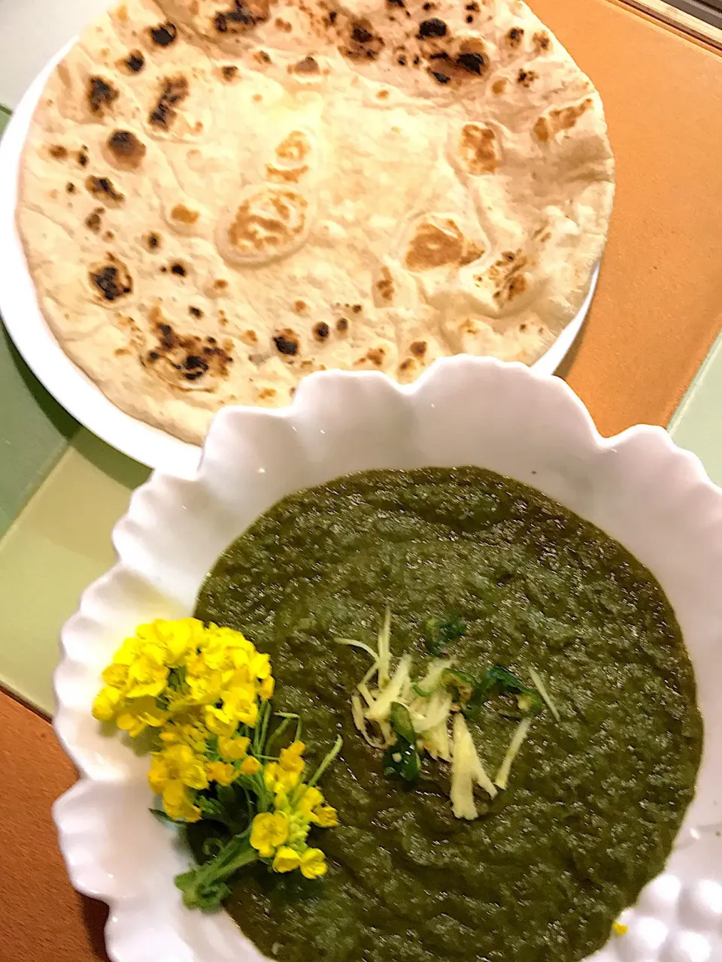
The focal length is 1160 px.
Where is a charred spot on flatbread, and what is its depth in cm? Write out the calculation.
Location: (186, 357)
Edge pixels: (155, 343), (227, 375)
Span in the image = √((227 − 155)² + (375 − 343)²) = 79 px
Physical span ≈ 2.9 cm
Distance = focal length × physical span / span in the image = 1160 × 2.9 / 79 = 42.6 cm
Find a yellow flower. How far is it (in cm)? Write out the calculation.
Location: (178, 768)
Edge pixels: (151, 763), (205, 772)
Span in the image = √((205 − 151)² + (772 − 763)²) = 55 px
Physical span ≈ 1.5 cm
Distance = focal length × physical span / span in the image = 1160 × 1.5 / 55 = 31.6 cm
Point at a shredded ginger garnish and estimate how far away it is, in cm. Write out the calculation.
Location: (436, 715)
Edge pixels: (340, 642), (517, 754)
Span in the image = √((517 − 340)² + (754 − 642)²) = 209 px
Physical span ≈ 6.5 cm
Distance = focal length × physical span / span in the image = 1160 × 6.5 / 209 = 36.1 cm
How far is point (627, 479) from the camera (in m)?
0.364
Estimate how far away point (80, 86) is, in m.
0.445
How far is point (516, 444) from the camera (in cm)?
37.1
